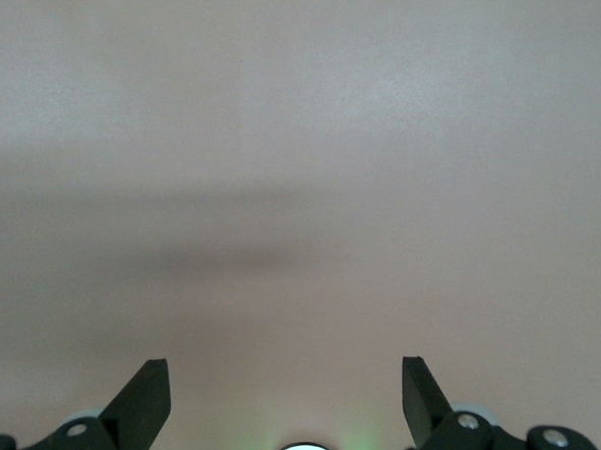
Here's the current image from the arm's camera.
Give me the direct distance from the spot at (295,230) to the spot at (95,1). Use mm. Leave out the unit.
451
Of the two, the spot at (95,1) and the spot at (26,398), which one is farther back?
spot at (26,398)
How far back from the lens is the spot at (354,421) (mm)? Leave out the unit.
725
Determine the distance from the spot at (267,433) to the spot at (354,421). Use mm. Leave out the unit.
163
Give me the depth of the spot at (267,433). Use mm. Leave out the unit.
740
